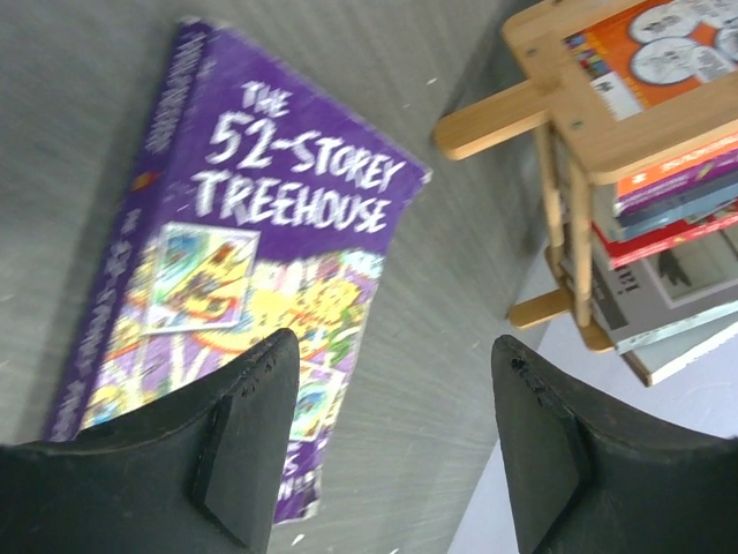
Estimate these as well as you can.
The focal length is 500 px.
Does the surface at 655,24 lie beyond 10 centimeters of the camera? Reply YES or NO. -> YES
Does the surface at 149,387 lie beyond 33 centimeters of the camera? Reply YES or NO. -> NO
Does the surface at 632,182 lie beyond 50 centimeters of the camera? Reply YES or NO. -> NO
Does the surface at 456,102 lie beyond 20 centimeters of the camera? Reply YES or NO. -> YES
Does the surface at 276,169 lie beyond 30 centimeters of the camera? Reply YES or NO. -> NO
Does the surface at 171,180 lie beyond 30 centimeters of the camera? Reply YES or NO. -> NO
